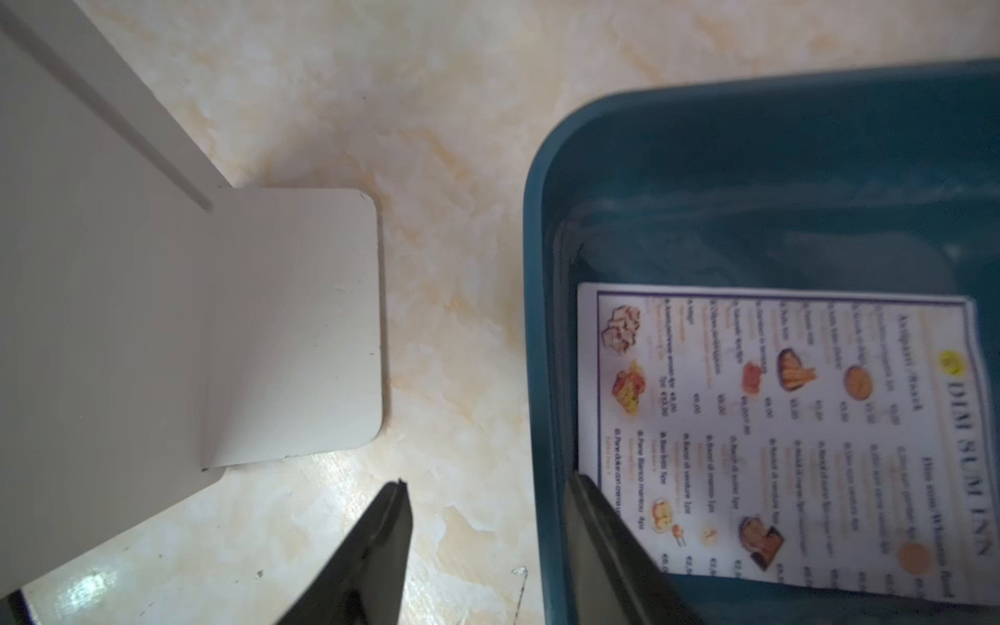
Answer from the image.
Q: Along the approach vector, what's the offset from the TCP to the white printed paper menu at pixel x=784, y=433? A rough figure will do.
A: 8 cm
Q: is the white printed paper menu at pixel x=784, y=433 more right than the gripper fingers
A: yes
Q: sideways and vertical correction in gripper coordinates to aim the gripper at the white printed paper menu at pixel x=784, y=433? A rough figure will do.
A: right 16 cm, down 5 cm
